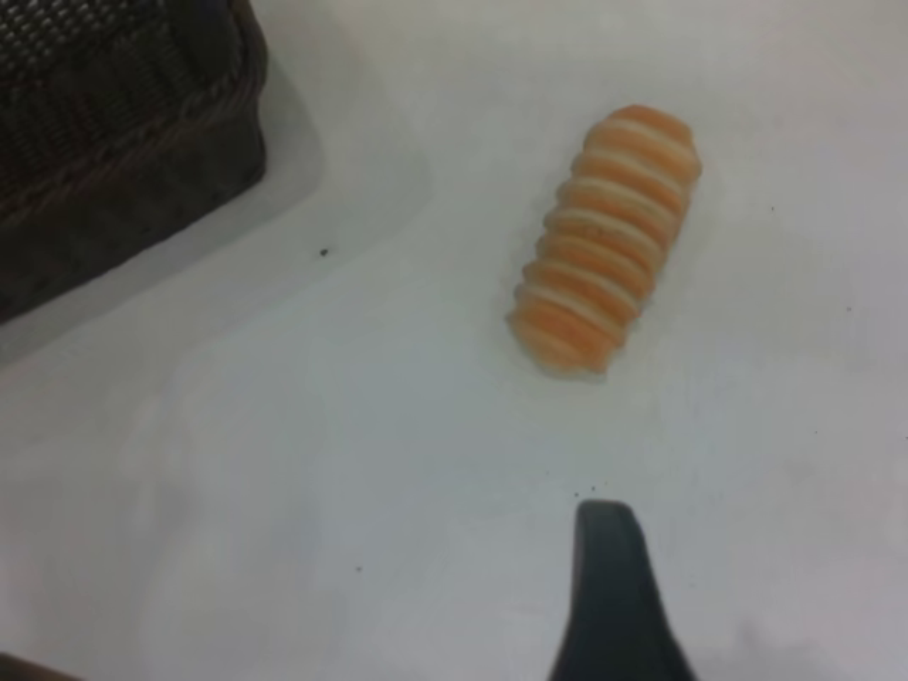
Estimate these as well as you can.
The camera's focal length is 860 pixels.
How long is the bread physically?
~148mm
I need the width of the bread.
~62mm
